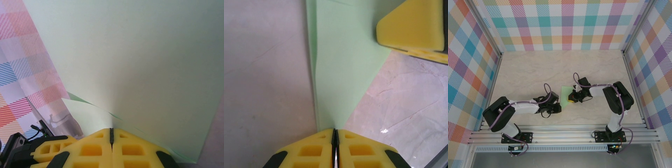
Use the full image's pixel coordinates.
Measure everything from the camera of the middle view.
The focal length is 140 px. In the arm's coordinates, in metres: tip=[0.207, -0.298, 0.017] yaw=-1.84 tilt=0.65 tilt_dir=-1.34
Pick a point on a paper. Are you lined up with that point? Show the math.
Paper: pixel (343, 63)
Where the gripper would land, going straight down: (333, 134)
Error right in the image ~ 0.007 m
Error up in the image ~ 0.049 m
Image right, in the arm's axes = (cos(yaw), sin(yaw)) = (cos(-1.84), sin(-1.84)) = (-0.266, -0.964)
Image up, in the arm's axes = (-sin(yaw), cos(yaw)) = (0.964, -0.266)
Move = error right * image right + error up * image up = 0.007 * (-0.266, -0.964) + 0.049 * (0.964, -0.266) = (0.045, -0.020) m
Goal = tip + move = (0.207, -0.298) + (0.045, -0.020) = (0.252, -0.318) m
Distance to move = sqrt(0.045**2 + (-0.020)**2) = 0.049 m
Lined up (within 0.02 m)? 0.049 >= 0.02, so no
